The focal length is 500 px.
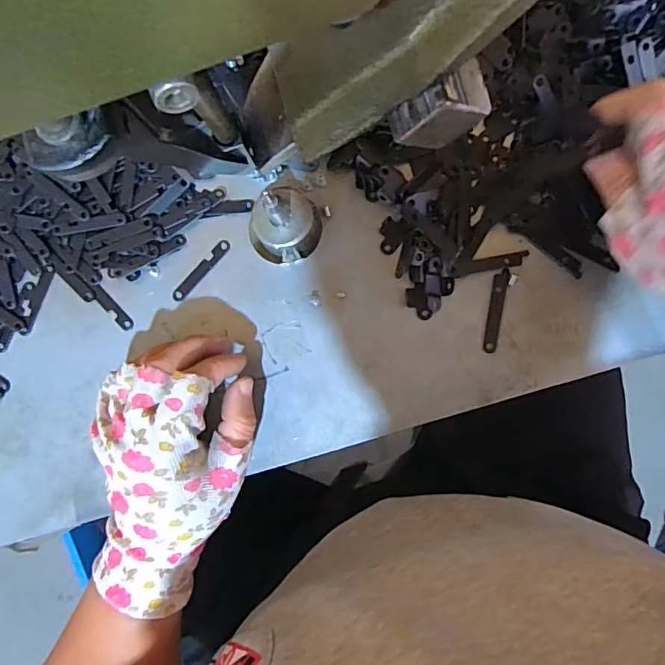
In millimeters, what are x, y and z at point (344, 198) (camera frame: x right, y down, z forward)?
(8, -90, 336)

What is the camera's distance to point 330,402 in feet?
1.071

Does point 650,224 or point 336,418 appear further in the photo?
point 336,418

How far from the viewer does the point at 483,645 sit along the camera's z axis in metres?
0.235

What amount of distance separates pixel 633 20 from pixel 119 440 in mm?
384

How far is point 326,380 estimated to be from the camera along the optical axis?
1.075ft

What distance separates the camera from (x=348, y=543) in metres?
0.360

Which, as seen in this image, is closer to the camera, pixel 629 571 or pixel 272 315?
pixel 629 571

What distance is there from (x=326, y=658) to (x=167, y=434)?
14.1cm

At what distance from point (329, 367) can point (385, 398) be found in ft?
0.135

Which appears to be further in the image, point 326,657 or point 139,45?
point 326,657

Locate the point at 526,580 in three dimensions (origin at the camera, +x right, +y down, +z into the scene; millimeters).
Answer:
(100, 128, 260)

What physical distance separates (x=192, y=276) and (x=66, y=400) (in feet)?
0.397

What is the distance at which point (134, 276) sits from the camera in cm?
34.2

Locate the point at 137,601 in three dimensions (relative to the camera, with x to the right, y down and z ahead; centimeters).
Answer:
(-11.0, 15.2, 28.4)

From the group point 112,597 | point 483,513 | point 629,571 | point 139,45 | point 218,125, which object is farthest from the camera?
point 483,513

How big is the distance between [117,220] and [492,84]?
0.858 feet

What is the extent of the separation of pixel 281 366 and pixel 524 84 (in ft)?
0.778

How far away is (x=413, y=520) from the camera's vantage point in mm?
356

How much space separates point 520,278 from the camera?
1.050 feet

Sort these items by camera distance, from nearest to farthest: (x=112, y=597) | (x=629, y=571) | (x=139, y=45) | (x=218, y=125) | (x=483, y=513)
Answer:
1. (x=139, y=45)
2. (x=218, y=125)
3. (x=629, y=571)
4. (x=112, y=597)
5. (x=483, y=513)

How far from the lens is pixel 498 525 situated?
31.9cm

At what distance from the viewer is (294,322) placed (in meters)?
0.332
